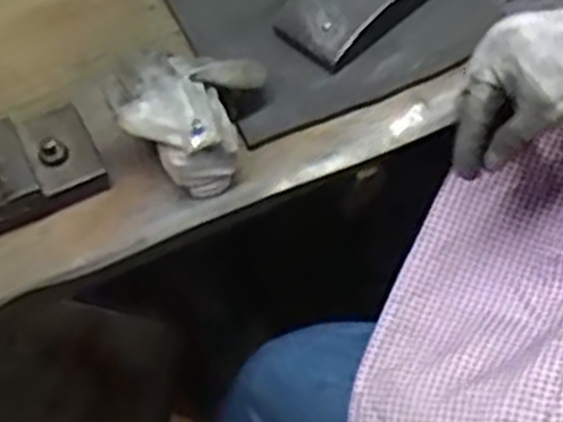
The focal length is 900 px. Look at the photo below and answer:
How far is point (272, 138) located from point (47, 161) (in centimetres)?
14.2

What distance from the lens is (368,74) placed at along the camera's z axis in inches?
24.15

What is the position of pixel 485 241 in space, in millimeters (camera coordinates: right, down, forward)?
(151, 22, 661)

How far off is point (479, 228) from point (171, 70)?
260mm

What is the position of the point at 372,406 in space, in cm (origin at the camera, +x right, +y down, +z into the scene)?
(6.4, 13.6, 63.1)

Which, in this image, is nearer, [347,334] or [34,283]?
[34,283]

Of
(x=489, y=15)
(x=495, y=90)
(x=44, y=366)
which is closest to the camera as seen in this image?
(x=495, y=90)

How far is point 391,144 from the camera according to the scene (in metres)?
0.606

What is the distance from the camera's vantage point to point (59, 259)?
557mm

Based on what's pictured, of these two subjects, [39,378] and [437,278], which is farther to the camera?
[39,378]

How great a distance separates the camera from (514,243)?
2.145 ft

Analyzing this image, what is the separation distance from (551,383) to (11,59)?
0.429 m

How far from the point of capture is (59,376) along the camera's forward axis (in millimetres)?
953

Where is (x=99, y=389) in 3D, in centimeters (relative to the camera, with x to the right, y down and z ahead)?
(-18.9, 18.6, 96.8)

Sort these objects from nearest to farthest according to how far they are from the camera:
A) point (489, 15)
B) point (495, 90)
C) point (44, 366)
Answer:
point (495, 90) < point (489, 15) < point (44, 366)

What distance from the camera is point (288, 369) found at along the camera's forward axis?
2.232ft

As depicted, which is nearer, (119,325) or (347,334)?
(347,334)

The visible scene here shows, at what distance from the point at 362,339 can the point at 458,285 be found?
0.084 metres

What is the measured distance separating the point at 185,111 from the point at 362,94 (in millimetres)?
134

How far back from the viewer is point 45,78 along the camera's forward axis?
2.102 ft

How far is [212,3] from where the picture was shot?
0.667m

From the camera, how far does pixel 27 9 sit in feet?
2.222

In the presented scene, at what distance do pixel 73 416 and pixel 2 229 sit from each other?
44.6 centimetres
